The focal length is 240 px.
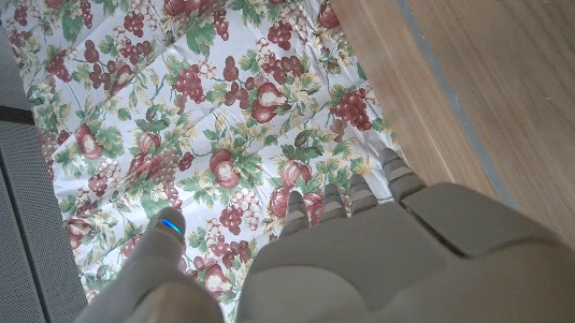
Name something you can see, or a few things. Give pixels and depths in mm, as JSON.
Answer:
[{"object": "cloth", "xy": [197, 97], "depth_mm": 623}]

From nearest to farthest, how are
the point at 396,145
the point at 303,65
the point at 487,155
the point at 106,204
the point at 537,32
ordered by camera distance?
the point at 537,32
the point at 487,155
the point at 396,145
the point at 303,65
the point at 106,204

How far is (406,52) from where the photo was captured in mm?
293

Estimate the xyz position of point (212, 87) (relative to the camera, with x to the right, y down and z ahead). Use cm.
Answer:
(-19.2, -17.5, 61.3)

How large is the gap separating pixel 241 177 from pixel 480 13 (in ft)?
1.535

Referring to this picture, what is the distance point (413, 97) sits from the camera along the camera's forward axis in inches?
13.03

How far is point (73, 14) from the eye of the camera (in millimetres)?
680

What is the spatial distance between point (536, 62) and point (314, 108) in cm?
41.3

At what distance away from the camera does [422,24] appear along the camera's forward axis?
0.779 ft

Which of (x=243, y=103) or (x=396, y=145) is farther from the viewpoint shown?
(x=243, y=103)

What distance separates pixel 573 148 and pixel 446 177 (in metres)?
0.208

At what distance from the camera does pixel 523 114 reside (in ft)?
0.553

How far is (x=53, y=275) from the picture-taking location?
113.9cm

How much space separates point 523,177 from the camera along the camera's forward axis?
0.196m

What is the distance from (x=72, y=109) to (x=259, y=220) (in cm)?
62.9

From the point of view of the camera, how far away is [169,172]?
588 millimetres

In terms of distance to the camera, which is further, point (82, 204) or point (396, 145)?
point (82, 204)

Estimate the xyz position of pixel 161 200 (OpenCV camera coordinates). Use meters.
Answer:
(-0.308, 0.087, 0.591)
